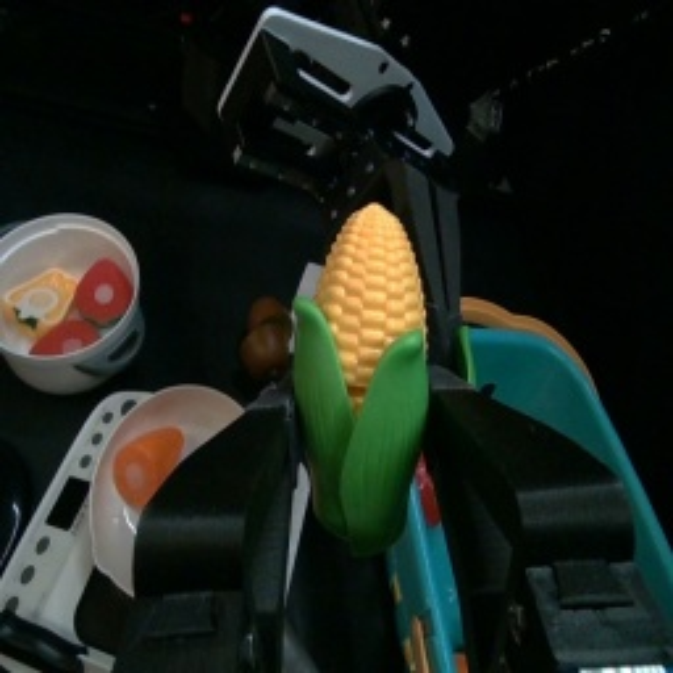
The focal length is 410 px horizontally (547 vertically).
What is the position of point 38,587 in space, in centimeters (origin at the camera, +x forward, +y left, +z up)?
(24.7, 18.0, -11.3)

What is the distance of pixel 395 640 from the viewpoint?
0.296 m

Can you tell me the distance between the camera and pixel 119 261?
0.353 m

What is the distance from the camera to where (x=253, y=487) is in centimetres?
8.0

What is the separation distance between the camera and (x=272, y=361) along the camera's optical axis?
0.352 metres

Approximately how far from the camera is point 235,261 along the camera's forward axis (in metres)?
0.430

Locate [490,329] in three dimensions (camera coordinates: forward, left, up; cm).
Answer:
(31.4, -11.7, 0.5)

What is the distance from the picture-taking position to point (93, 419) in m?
0.304

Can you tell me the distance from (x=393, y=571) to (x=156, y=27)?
623 mm

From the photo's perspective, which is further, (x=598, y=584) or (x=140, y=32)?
(x=140, y=32)

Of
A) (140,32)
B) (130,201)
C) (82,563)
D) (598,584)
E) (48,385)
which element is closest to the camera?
(598,584)

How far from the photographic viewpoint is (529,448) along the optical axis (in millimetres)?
85

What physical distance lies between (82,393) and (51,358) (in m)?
0.049

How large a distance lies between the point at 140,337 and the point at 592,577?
32.0 cm

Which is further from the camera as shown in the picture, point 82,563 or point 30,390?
point 30,390

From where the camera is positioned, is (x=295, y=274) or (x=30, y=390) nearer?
(x=30, y=390)

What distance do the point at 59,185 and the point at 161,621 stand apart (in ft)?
1.524

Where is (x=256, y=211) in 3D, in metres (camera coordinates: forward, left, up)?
(0.475, 0.092, 0.109)

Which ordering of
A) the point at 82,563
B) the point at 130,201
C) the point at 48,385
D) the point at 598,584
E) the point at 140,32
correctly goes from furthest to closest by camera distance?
the point at 140,32
the point at 130,201
the point at 48,385
the point at 82,563
the point at 598,584

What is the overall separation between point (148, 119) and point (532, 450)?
525mm

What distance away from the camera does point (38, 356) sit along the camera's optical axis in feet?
0.926

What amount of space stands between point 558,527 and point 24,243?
397 mm

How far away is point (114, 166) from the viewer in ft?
1.496
